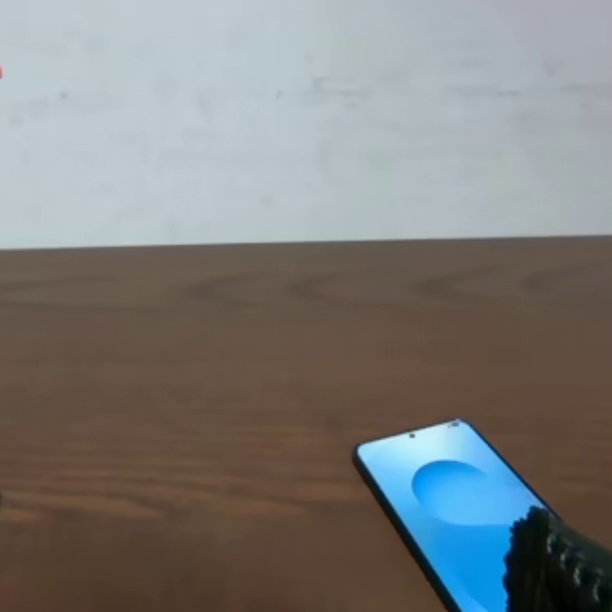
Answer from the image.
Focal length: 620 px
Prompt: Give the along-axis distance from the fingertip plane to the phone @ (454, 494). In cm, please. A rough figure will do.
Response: 17 cm

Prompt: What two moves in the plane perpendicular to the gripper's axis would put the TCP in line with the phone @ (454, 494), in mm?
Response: Right 105 mm / down 141 mm

